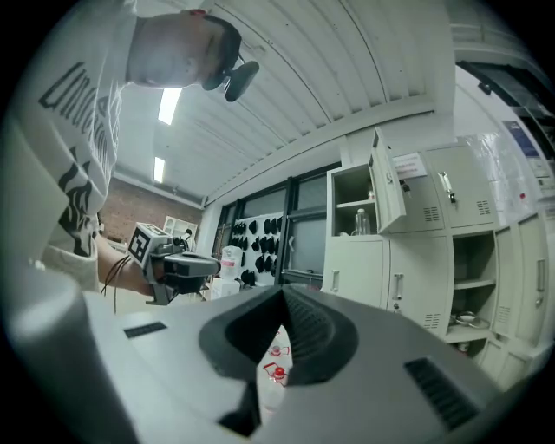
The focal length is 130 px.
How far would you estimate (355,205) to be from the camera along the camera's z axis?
0.704m

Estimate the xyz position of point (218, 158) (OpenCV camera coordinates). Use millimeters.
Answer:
(-1218, -1212, 2230)

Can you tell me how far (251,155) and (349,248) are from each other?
219.5cm

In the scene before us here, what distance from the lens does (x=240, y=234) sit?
9.193 feet

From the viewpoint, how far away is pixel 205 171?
2.646 meters

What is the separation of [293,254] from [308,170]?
1280 millimetres

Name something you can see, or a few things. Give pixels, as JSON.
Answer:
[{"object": "lockers", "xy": [417, 260]}]

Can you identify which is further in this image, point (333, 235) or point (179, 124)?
point (179, 124)

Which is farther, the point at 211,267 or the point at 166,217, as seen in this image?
the point at 166,217

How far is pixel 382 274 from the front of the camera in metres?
0.465

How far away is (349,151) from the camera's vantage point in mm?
1234

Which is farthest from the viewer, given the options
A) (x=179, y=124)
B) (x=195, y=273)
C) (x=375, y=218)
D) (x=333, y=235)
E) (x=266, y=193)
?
(x=266, y=193)

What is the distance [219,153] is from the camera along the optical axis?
2.112 m

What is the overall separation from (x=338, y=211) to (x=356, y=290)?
0.470m

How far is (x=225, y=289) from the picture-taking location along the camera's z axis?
5.019 ft

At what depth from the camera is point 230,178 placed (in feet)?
9.533

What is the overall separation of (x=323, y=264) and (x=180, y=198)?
450.9cm

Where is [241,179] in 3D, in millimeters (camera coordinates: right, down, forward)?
(-876, -906, 2662)
